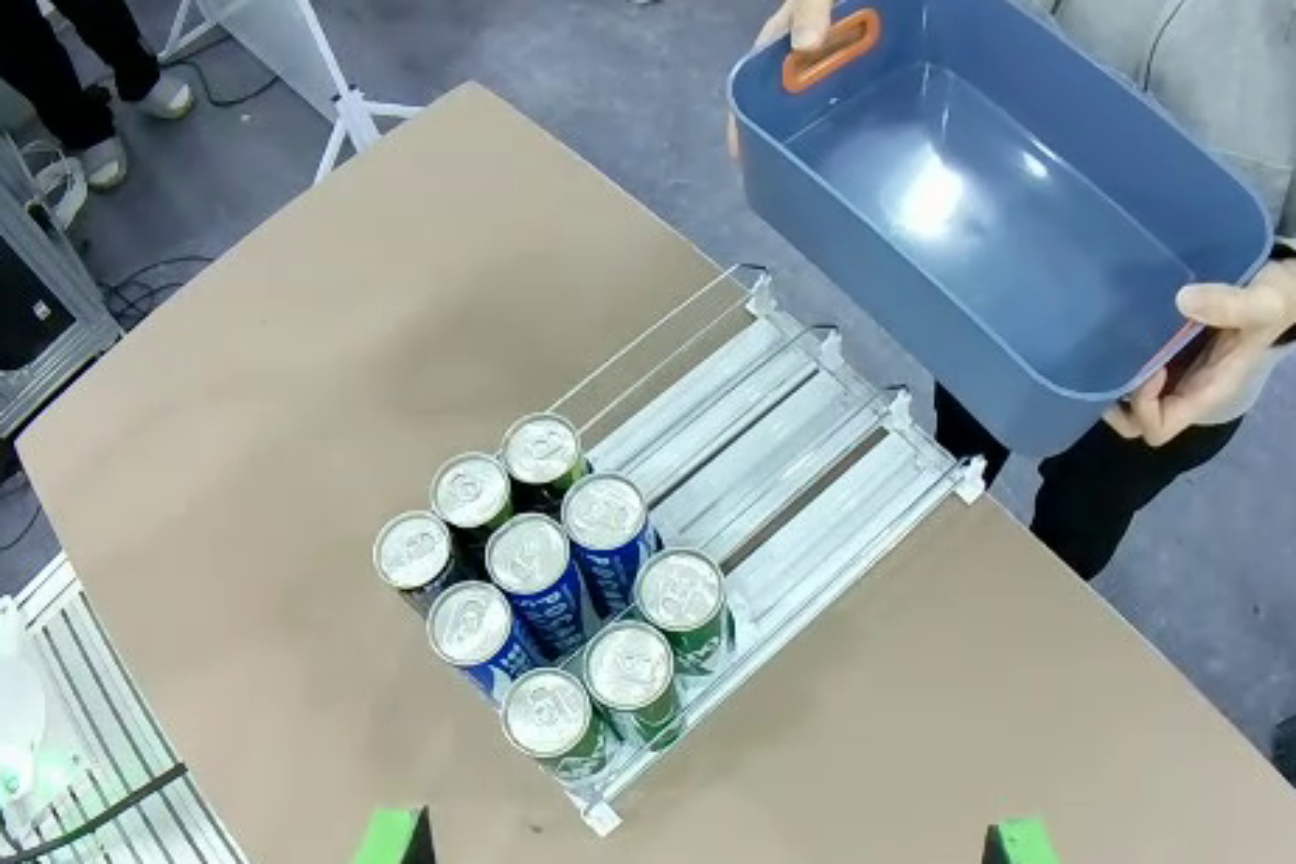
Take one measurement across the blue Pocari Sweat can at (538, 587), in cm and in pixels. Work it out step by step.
Actual span ≈ 4.2 cm
Endpoints: (514, 605), (571, 564)
Span in the image = √((571 - 514)² + (605 - 564)²) = 70 px
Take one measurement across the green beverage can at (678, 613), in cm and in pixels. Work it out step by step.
Actual span ≈ 4.8 cm
Endpoints: (646, 620), (728, 604)
Span in the image = √((728 - 646)² + (620 - 604)²) = 84 px
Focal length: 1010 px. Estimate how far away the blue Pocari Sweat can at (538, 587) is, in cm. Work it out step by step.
Depth = focal length · actual span / span in the image = 1010 · 4.2 / 70 = 60.6 cm
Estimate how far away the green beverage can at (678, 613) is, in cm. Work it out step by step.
Depth = focal length · actual span / span in the image = 1010 · 4.8 / 84 = 57.7 cm
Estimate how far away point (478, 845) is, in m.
0.673
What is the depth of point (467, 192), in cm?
88.9
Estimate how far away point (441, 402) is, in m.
0.805
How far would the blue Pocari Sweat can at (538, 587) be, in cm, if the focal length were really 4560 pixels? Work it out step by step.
Depth = focal length · actual span / span in the image = 4560 · 4.2 / 70 = 273.6 cm
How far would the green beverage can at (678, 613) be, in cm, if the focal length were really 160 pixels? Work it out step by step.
Depth = focal length · actual span / span in the image = 160 · 4.8 / 84 = 9.1 cm
